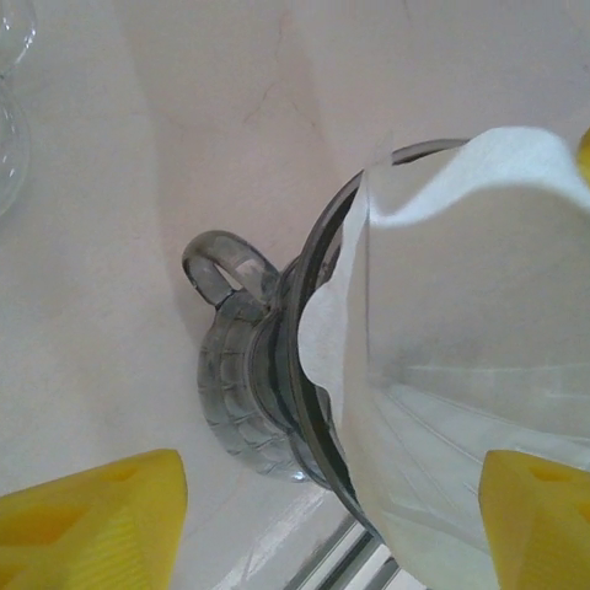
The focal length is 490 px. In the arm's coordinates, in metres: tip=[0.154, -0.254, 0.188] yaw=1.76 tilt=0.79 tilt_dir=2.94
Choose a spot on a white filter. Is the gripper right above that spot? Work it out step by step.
White filter: pixel (495, 312)
Spot straight below the gripper: (217, 445)
Error right in the picture: about 0.067 m
Error up in the picture: about 0.043 m
Picture right, in the arm's axes = (cos(yaw), sin(yaw)) = (cos(1.76), sin(1.76)) = (-0.188, 0.982)
Picture up, in the arm's axes = (-sin(yaw), cos(yaw)) = (-0.982, -0.188)
Move = error right * picture right + error up * picture up = 0.067 * (-0.188, 0.982) + 0.043 * (-0.982, -0.188) = (-0.055, 0.058) m
Goal = tip + move = (0.154, -0.254) + (-0.055, 0.058) = (0.099, -0.196) m
Length of the move = sqrt((-0.055)^2 + 0.058^2) = 0.080 m
Lined up (within 0.02 m)? 0.080 >= 0.02, so no
